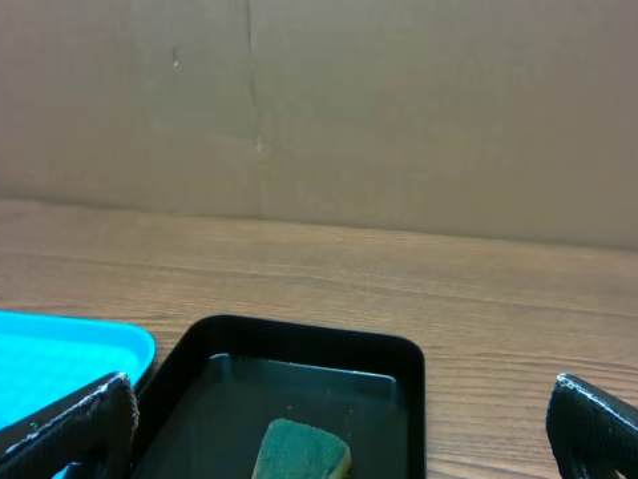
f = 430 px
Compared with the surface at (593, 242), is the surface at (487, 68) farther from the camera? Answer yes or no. no
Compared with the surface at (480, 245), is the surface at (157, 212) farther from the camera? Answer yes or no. yes
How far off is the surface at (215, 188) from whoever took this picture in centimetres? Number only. 64.2
